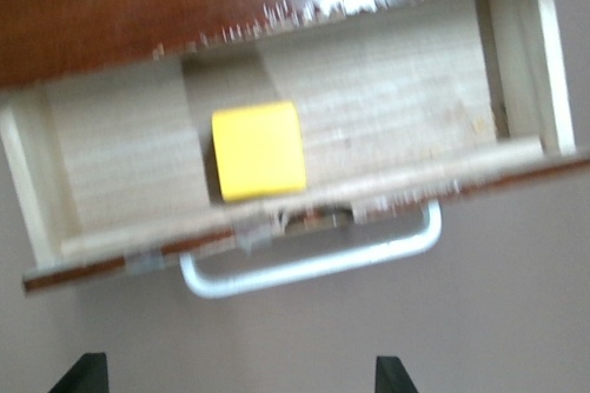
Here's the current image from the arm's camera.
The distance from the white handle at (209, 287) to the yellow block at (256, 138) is 0.101 meters.
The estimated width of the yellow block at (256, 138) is 0.050 meters.
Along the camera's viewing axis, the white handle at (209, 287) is 0.292 meters out.
